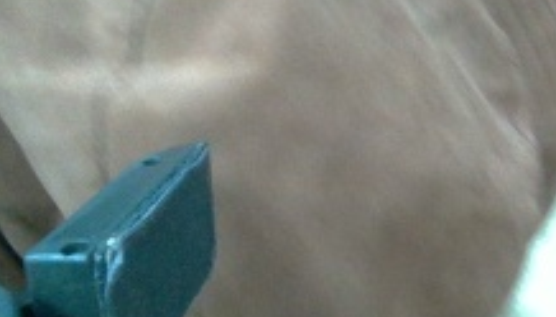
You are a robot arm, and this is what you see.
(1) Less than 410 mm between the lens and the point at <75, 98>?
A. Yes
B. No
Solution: A. Yes
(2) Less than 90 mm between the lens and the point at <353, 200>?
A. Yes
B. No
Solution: B. No
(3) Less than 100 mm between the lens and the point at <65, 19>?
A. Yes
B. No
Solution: B. No
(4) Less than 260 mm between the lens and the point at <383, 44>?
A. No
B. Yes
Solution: B. Yes
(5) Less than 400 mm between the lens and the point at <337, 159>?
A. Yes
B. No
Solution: A. Yes
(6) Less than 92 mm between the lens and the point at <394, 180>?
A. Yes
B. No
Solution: B. No
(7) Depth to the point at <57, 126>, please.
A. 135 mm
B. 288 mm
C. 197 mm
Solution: C. 197 mm
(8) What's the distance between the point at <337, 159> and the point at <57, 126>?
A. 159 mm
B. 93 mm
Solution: B. 93 mm
